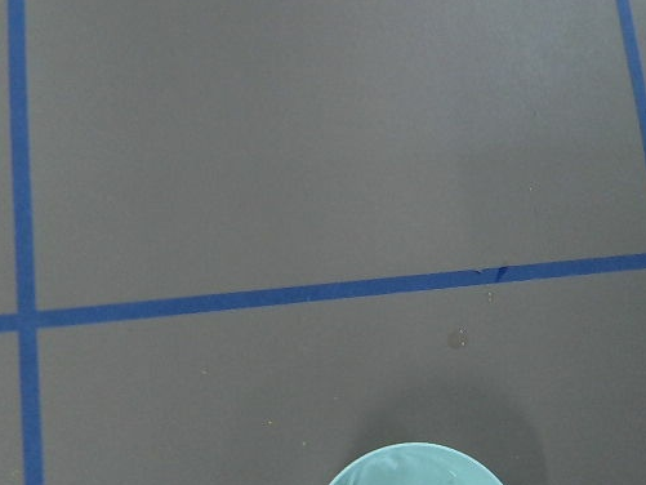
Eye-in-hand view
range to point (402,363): 36.2 centimeters
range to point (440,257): 37.6 centimeters
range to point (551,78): 40.6 centimeters
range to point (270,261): 36.6 centimeters
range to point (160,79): 38.0 centimeters
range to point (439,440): 35.7 centimeters
